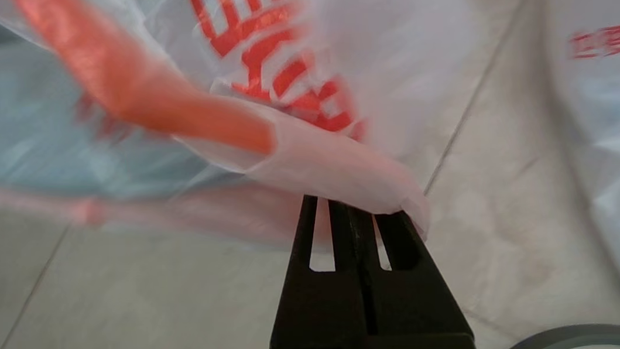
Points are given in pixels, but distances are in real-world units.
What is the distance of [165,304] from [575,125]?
408 mm

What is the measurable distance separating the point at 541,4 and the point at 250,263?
372 millimetres

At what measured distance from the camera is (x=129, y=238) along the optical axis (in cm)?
38.4

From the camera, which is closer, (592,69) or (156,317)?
(592,69)

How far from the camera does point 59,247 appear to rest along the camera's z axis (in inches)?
15.43

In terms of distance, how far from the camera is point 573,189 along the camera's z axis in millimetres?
344

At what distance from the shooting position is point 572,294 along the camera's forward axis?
340 millimetres

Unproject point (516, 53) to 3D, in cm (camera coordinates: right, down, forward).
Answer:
(19.5, -11.4, 35.1)

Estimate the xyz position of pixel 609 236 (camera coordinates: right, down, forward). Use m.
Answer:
(0.250, 0.052, 0.311)

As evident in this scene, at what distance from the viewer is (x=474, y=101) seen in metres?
0.355

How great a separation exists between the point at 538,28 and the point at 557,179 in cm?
14.3

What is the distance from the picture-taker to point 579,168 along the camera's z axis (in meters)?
0.336

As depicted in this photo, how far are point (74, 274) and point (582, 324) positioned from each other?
1.613 feet

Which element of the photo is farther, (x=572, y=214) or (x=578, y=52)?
(x=572, y=214)

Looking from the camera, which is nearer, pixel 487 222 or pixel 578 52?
pixel 578 52

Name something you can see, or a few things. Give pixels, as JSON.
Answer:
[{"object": "dark grey hoop", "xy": [581, 334]}]

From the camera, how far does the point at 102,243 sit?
387 mm

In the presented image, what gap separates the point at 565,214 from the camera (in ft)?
1.129
